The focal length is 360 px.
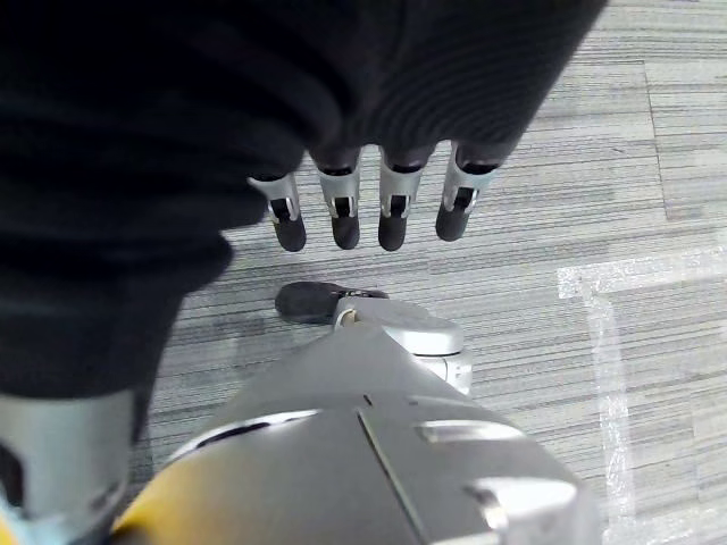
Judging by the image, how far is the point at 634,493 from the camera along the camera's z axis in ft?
2.05

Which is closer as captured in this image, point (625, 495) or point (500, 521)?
point (500, 521)

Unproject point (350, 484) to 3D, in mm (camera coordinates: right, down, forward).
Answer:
(1, 38, 70)

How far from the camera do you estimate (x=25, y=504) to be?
0.07 m

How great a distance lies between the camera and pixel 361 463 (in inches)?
2.94

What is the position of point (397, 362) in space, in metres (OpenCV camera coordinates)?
(0.026, 0.038, 0.187)

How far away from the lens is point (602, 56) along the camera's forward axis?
63.9cm

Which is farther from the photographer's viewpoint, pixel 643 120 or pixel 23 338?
pixel 643 120

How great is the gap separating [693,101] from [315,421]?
948mm

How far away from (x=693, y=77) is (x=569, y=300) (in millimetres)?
498

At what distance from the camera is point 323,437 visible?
95 millimetres

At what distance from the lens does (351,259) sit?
57.9 centimetres

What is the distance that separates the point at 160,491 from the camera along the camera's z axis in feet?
0.32

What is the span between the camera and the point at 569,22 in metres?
0.06

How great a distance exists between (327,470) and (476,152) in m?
0.10

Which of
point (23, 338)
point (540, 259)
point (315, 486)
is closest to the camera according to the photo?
point (23, 338)

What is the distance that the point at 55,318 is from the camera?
0.175 feet

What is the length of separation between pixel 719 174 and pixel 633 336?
360 mm

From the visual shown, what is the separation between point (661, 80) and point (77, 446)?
0.96 meters

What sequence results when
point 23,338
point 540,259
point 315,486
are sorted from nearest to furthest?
point 23,338, point 315,486, point 540,259

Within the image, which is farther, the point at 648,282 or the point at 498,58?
the point at 648,282

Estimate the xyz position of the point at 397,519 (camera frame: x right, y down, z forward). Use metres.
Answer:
(0.009, 0.039, 0.061)

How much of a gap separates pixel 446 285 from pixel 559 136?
33.1 cm
